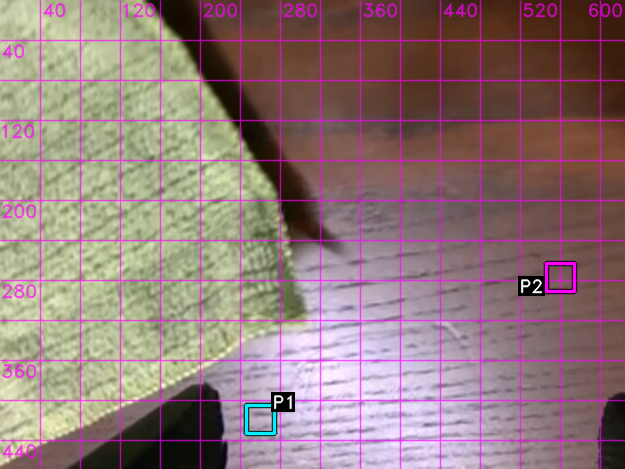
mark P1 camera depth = 17.5 cm.
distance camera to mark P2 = 13.9 cm.
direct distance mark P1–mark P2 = 9.0 cm.
